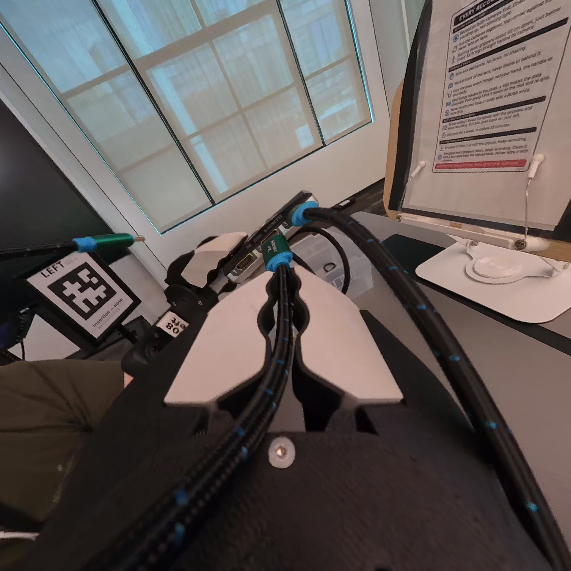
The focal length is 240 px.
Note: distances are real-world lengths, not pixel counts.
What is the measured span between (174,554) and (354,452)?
3.5cm

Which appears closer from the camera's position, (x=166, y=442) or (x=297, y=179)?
(x=166, y=442)

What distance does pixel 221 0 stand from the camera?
222.1 centimetres

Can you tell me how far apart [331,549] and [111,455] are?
0.049 meters

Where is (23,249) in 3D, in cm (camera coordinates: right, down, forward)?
(-18.5, -2.6, 17.0)

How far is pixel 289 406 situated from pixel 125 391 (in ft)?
1.207

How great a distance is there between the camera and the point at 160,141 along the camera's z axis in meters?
2.460

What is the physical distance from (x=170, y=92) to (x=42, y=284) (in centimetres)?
252.0

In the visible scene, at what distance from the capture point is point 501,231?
0.294 metres

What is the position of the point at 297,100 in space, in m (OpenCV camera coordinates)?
(0.140, -2.096, 2.717)

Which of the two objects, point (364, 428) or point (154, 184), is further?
point (154, 184)

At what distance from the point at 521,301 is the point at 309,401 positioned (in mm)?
454

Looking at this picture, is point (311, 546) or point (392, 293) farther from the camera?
point (392, 293)

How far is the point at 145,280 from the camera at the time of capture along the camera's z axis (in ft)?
8.524

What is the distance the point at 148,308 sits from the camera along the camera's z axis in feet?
8.909

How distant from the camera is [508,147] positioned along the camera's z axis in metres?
0.277

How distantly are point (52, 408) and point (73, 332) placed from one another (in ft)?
4.894

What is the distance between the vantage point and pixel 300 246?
65.1 centimetres

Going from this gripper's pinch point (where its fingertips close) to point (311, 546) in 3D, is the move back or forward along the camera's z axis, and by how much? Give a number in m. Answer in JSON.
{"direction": "back", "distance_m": 0.106}

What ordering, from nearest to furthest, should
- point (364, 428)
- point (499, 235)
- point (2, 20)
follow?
point (364, 428), point (499, 235), point (2, 20)

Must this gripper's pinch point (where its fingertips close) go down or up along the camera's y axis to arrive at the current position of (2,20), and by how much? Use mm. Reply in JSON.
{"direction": "up", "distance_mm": 2070}

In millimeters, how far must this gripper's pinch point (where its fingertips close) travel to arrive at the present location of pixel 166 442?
103

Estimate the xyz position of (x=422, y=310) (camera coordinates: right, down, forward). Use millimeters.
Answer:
(38, 7, 67)

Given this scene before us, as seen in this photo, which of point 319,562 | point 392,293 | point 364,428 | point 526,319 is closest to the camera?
point 319,562

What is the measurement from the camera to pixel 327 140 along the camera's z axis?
2.972 meters

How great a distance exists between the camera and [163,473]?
47 mm

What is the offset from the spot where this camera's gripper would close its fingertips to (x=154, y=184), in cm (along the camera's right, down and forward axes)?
(-140.7, -107.8, 243.0)
